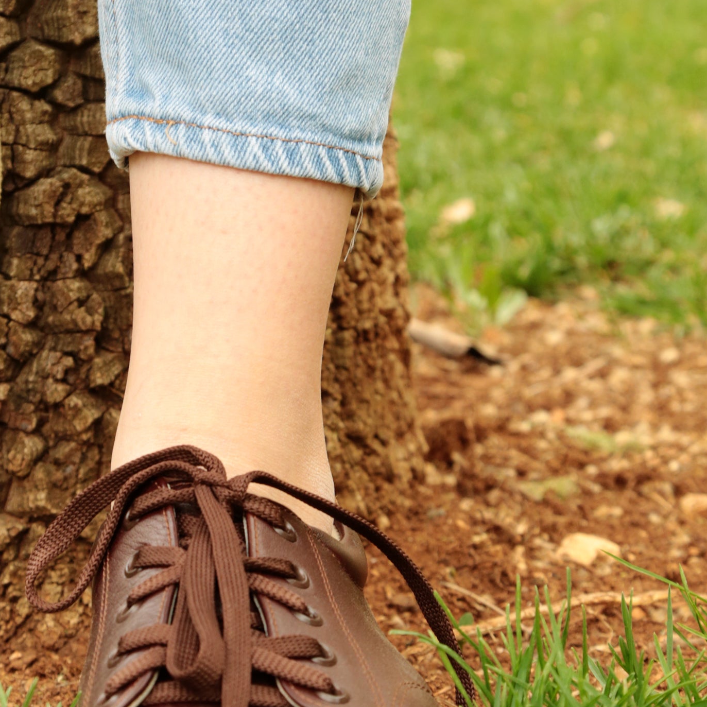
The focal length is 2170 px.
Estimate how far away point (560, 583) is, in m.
0.795
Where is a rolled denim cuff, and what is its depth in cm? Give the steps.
Location: (245, 151)
Edge pixels: (105, 130), (382, 172)
Size in the image = √((382 - 105)² + (172 - 130)²) = 280 px
Actual size ≈ 8.3 cm
Depth = focal length · actual size / size in the image = 2170 · 8.3 / 280 = 64.3 cm
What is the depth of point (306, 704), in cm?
60.9
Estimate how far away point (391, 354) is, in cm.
85.4
